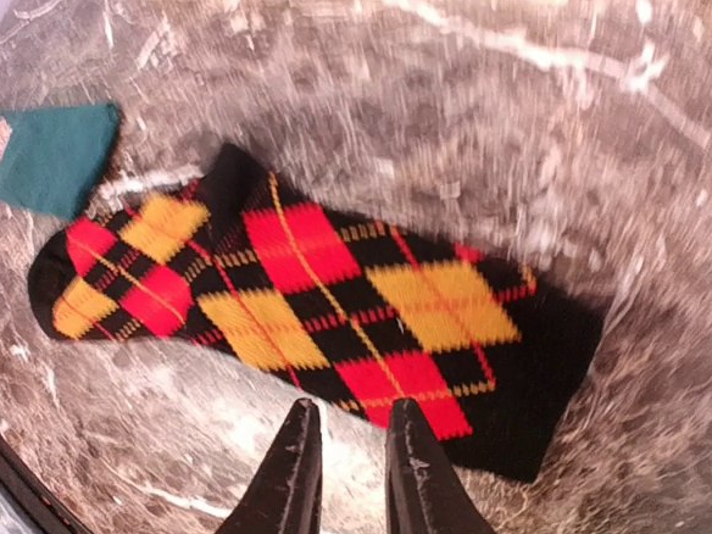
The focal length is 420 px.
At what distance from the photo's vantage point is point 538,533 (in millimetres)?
133

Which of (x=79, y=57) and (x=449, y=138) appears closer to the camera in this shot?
(x=449, y=138)

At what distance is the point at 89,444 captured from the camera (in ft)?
0.66

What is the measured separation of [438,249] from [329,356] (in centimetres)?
6.0

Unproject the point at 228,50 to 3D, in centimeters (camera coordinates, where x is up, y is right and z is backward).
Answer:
(12.4, -7.2, -21.0)

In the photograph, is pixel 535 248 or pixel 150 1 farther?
pixel 150 1

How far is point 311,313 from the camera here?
0.551ft

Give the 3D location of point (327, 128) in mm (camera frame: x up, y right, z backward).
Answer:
(63, -13, -184)

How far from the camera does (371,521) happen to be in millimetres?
152

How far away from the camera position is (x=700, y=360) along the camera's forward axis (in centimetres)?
12.5

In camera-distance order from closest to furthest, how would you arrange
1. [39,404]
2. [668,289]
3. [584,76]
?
[668,289] → [584,76] → [39,404]

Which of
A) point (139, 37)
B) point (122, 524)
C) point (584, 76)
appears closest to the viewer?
point (584, 76)

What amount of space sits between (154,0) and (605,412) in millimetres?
371

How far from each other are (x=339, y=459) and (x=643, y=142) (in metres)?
0.18

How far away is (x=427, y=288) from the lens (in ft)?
0.51

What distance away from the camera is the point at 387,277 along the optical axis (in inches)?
6.31

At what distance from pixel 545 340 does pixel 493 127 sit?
8.9cm

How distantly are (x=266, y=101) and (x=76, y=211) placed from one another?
0.458 feet

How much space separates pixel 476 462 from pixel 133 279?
18.5cm

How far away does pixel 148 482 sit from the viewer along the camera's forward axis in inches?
7.28

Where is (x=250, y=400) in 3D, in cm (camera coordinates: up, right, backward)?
(-5.9, -4.7, -17.5)

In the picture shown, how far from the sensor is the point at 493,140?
16.2 centimetres

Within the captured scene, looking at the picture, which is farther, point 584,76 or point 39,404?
point 39,404
